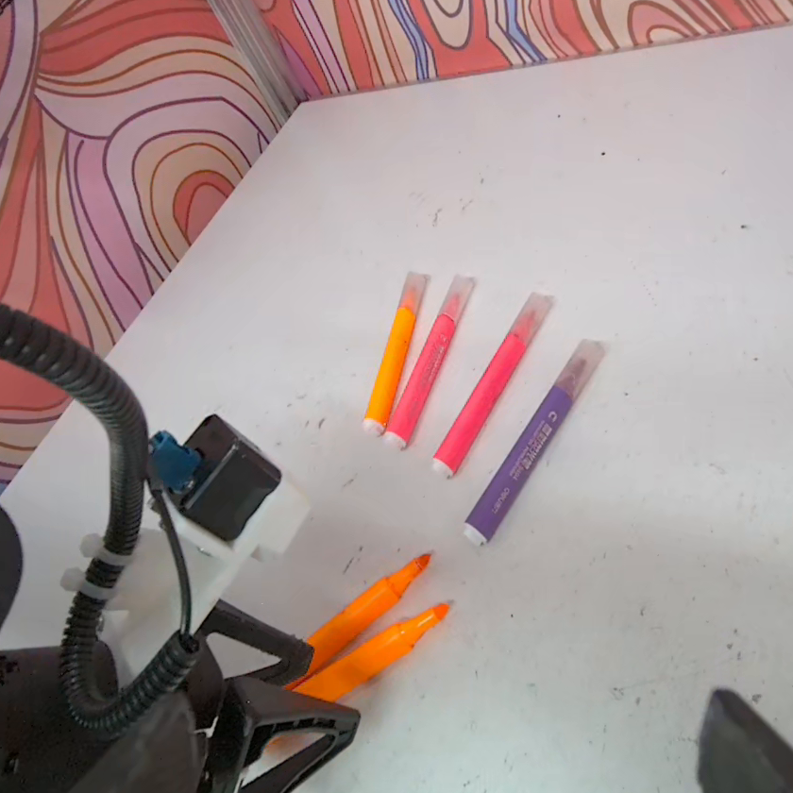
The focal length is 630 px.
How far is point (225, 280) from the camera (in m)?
0.630
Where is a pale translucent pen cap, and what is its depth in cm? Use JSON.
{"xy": [463, 282], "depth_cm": 48.2}
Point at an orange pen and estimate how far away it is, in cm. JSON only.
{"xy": [394, 640], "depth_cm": 33.1}
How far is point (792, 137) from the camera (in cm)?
44.8
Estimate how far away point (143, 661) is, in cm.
22.4
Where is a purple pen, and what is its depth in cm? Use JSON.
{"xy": [507, 482], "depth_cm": 36.2}
